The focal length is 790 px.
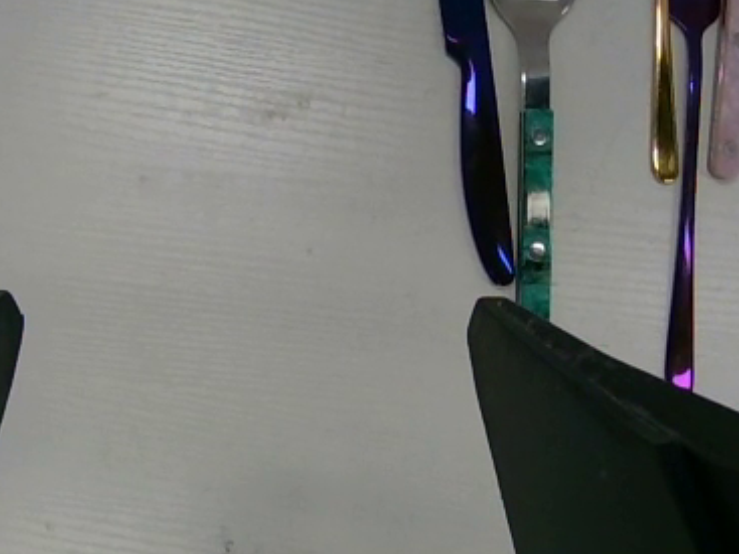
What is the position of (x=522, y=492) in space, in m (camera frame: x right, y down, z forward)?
(0.023, 0.033, 0.128)

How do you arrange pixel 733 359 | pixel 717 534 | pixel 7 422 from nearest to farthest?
1. pixel 717 534
2. pixel 7 422
3. pixel 733 359

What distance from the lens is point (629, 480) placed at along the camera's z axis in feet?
0.30

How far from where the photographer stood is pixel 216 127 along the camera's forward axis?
32.4cm

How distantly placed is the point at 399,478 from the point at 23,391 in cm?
15.9

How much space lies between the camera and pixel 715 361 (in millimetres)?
344

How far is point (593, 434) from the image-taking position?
10.1 cm

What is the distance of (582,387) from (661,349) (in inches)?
10.07

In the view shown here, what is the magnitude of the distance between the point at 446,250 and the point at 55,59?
0.605ft

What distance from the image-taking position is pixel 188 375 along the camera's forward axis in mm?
322

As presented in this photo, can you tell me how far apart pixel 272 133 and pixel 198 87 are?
37mm

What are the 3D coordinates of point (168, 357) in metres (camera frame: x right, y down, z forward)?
(-0.083, 0.033, 0.321)

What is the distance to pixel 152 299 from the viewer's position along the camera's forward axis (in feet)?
1.05

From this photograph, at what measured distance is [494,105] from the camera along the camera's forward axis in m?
0.33

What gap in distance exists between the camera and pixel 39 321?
1.037 feet

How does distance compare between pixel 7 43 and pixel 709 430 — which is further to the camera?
pixel 7 43

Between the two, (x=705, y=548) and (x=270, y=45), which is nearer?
(x=705, y=548)

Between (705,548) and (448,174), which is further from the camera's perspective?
(448,174)

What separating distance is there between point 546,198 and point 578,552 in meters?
0.24

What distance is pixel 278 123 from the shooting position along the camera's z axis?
326mm

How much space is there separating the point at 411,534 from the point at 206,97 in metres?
0.20

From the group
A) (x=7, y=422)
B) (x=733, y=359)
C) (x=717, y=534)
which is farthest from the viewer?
(x=733, y=359)

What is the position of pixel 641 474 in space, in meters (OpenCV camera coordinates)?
(0.029, 0.021, 0.089)
